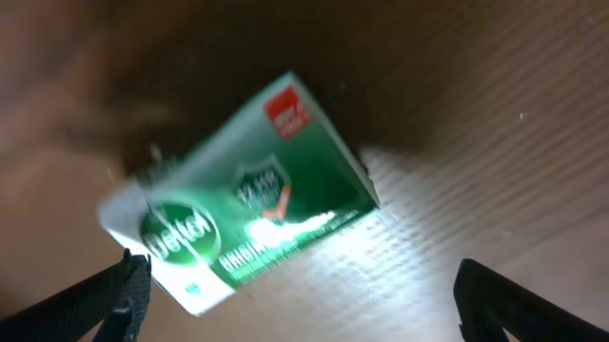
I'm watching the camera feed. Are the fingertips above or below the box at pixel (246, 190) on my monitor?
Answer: Below.
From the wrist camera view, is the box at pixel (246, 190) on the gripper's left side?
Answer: Yes.
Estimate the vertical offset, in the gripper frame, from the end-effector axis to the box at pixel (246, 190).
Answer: Up by 0.024 m.
